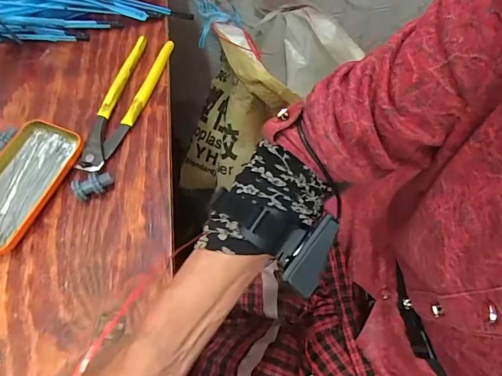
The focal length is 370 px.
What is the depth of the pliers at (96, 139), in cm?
45.1
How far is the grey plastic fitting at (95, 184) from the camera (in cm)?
40.1
